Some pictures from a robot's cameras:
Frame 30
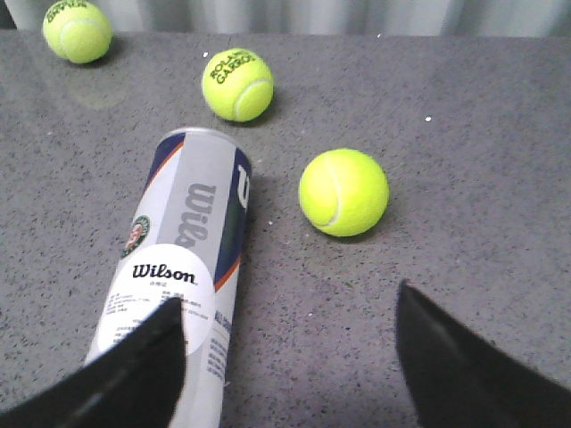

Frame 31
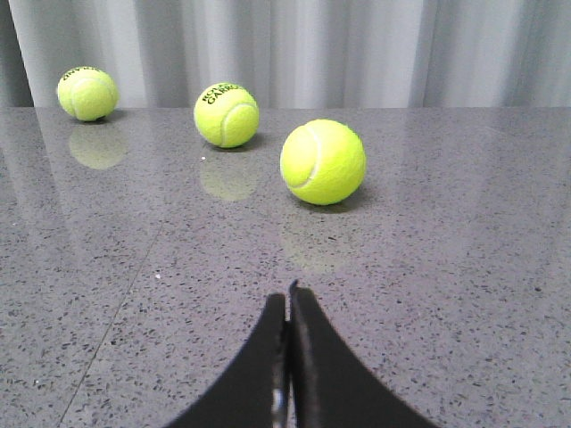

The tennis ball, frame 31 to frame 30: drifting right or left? Right
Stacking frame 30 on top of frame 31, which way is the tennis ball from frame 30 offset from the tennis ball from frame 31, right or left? Right
